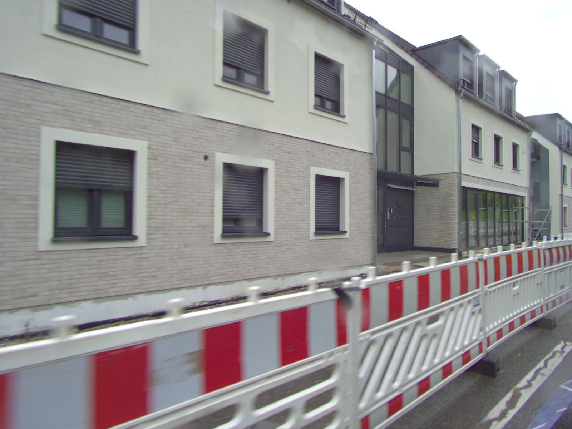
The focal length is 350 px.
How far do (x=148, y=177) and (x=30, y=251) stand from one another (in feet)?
6.18

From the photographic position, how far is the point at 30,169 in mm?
4762

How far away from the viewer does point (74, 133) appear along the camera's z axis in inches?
200

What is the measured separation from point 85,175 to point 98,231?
839 millimetres

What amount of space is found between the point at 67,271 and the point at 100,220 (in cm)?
88

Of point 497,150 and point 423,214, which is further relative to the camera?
point 497,150

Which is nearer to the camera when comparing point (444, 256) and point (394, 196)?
point (444, 256)

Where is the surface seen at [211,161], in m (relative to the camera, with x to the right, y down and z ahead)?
(-1.36, -0.95, 6.54)

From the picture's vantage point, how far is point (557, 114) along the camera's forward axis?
2465 centimetres

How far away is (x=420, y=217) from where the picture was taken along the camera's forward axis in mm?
14531

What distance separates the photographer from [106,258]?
536 cm

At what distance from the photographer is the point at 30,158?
4.76 meters

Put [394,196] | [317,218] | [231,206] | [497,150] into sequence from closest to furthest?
[231,206]
[317,218]
[394,196]
[497,150]

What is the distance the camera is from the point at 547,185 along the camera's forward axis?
24670 millimetres

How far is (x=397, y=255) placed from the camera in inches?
464

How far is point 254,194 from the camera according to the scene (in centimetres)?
741

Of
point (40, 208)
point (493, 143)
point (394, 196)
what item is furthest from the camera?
point (493, 143)

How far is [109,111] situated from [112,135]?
0.36 m

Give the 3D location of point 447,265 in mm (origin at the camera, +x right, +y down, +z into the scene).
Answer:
(4829, 1463, 10613)

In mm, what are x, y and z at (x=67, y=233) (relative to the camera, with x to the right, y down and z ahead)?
(-3201, 271, 5213)

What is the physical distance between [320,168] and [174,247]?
3.95 meters

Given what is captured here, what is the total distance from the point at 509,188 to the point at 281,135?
14258 mm
